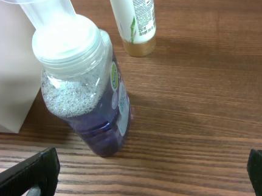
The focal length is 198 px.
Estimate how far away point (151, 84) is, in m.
0.251
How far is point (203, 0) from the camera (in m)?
0.353
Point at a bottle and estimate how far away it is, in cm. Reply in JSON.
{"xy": [87, 86], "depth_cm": 12.8}
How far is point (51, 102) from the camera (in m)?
0.127
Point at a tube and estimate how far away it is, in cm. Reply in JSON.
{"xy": [131, 14], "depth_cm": 22.4}
